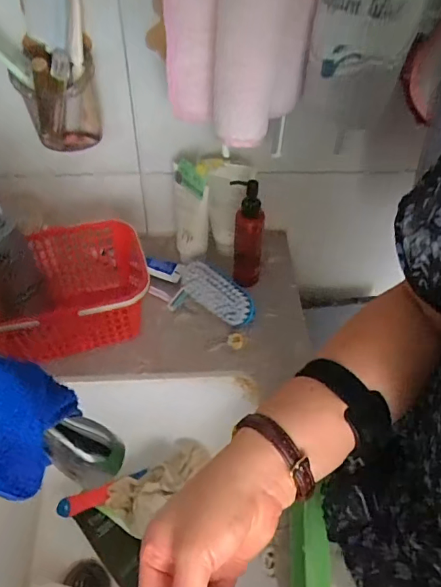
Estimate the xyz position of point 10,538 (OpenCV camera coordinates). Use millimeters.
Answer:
(-267, 312, 591)

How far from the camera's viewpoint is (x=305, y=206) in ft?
2.680

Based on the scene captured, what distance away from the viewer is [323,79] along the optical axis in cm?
47.5

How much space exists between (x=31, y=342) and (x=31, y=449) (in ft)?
0.926

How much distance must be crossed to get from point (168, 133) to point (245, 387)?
372mm

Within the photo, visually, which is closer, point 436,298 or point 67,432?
point 436,298

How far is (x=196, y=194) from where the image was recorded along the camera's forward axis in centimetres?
64.6

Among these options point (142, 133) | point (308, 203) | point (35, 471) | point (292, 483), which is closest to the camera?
point (292, 483)

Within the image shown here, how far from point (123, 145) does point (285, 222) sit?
32.8 cm

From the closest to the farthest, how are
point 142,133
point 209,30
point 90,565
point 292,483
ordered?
point 292,483 < point 209,30 < point 90,565 < point 142,133

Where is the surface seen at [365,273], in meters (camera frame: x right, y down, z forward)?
(0.311, -0.043, 0.994)

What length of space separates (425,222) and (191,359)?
420 millimetres

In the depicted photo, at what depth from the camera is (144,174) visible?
0.713 metres

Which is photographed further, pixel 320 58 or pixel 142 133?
pixel 142 133

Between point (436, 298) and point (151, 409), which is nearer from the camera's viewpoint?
point (436, 298)

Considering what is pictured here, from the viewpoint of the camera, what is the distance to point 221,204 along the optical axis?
70.9 centimetres

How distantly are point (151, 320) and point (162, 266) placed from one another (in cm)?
8.7

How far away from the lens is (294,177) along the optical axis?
0.737 metres

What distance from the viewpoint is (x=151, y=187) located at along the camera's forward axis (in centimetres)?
72.8

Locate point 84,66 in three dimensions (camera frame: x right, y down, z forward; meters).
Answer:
(-0.162, -0.271, 0.555)

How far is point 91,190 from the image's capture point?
0.718 meters

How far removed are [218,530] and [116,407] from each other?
0.396m

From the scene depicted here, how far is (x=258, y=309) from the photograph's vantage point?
0.663m
